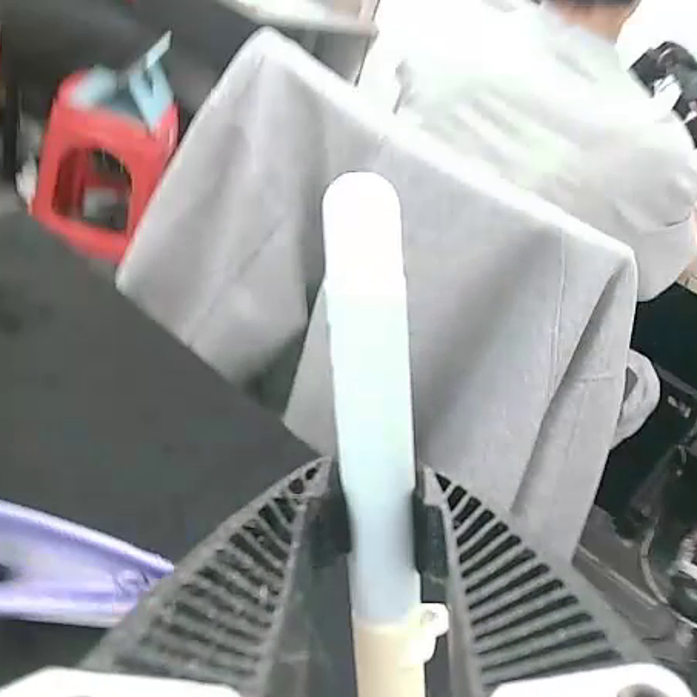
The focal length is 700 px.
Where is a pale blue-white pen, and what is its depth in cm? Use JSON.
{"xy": [373, 400], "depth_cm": 12.6}
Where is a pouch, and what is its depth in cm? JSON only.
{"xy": [33, 562], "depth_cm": 27.6}
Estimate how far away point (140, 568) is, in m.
0.274
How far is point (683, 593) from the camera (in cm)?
163.6
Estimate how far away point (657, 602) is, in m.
1.585
